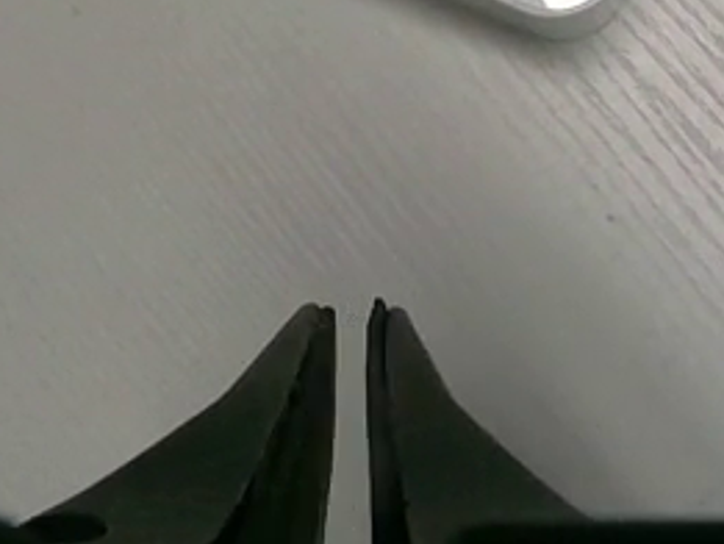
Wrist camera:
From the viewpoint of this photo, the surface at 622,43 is 27 cm away.
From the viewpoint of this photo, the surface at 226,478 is 9 cm away.
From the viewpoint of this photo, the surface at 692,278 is 26 cm away.
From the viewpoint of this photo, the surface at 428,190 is 28 cm away.
